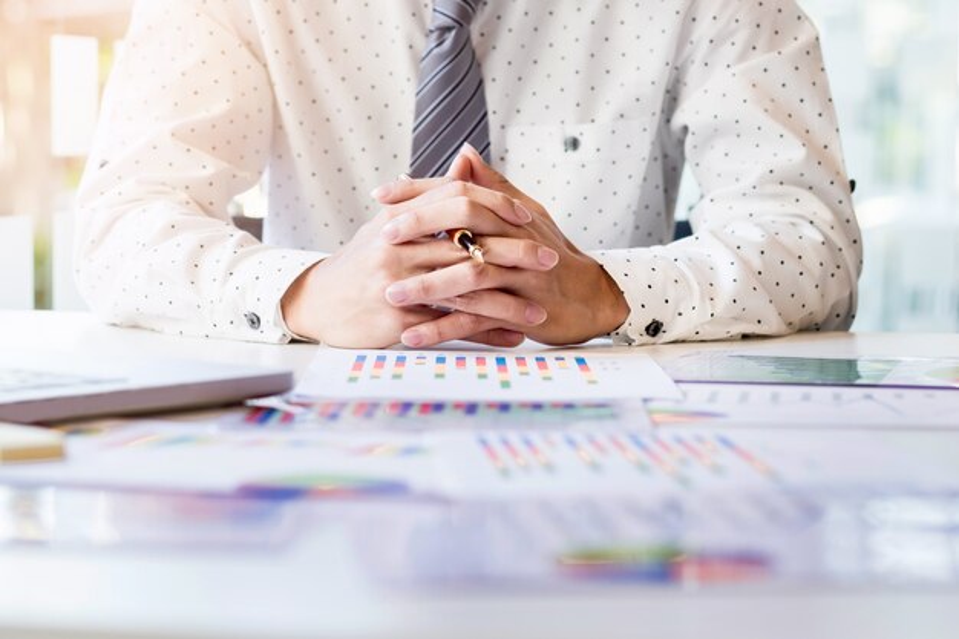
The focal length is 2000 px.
How far is point (x=763, y=72) from the paper sheet with colored bars at (x=484, y=376)?
=> about 0.70m
Given 2m, is the paper sheet with colored bars at (x=484, y=376) nearer the camera than that?
=> yep
Say the depth of point (x=204, y=51).
=> about 2.08m
Point (x=763, y=72) is less than 1m from camera, true?
=> nope
Work out how far point (x=160, y=219) is from the camera's viewpoint.
=> about 1.86m
